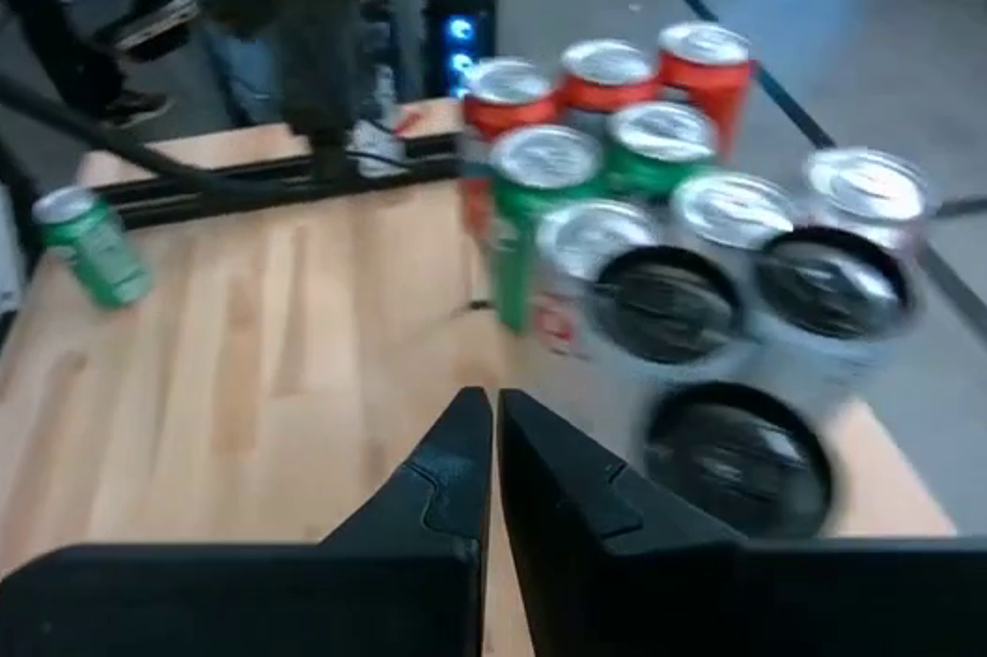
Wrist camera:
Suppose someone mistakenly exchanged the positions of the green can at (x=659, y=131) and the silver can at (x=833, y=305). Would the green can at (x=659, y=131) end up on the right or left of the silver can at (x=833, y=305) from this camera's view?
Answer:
Right
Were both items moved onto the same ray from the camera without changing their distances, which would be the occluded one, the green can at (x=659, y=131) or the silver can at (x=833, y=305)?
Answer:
The green can
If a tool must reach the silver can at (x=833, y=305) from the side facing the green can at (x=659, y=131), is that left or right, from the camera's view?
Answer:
Left
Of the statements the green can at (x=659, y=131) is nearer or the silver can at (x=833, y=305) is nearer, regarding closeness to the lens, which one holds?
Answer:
The silver can is nearer
